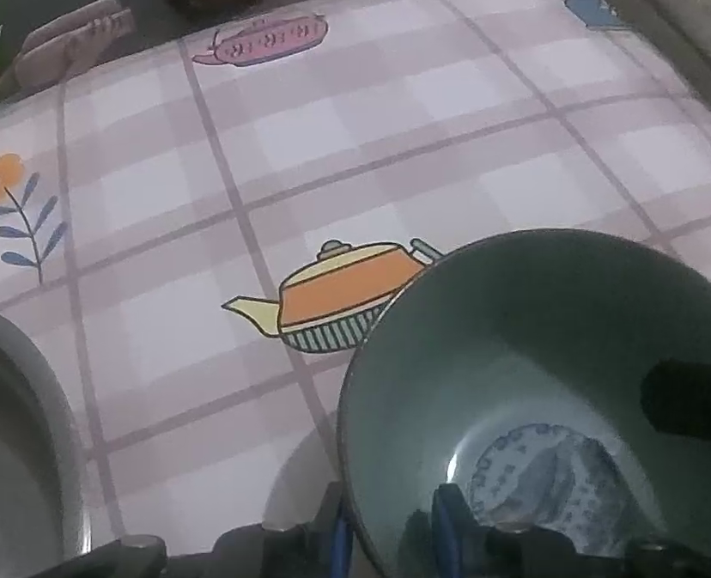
Seen from the camera, of the surface at (586, 520) and the surface at (108, 237) the further one is the surface at (108, 237).
The surface at (604, 164) has a depth from the camera of 10.1 in.
In the depth comparison of the surface at (573, 479) and the surface at (189, 415), the closer one is the surface at (573, 479).
The 3D distance between the surface at (304, 351) and the surface at (573, 479) comes to 3.8 in.
Comparing how far the surface at (304, 351) and the surface at (707, 514) are from the camera, the farther is the surface at (304, 351).
Measured in 3D, the distance from the surface at (707, 514) to the surface at (604, 164) is 6.4 in.
